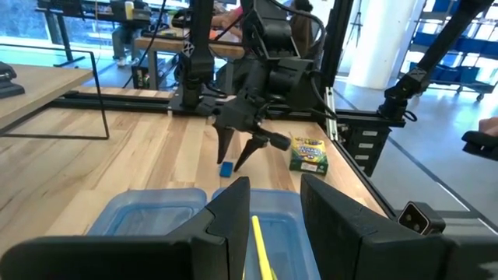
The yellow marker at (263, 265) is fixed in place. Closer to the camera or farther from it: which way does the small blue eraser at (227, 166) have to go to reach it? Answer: Closer.
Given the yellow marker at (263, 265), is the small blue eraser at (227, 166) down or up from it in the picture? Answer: Up.
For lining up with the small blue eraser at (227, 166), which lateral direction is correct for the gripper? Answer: Left.
